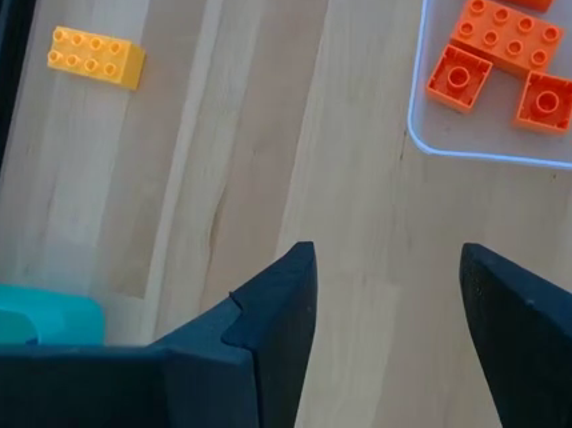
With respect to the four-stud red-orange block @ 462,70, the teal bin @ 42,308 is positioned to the left in the frame.
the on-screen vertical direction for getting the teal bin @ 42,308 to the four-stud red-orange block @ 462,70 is up
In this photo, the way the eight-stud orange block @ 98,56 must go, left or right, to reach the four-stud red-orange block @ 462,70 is right.
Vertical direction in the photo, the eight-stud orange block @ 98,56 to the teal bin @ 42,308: down.
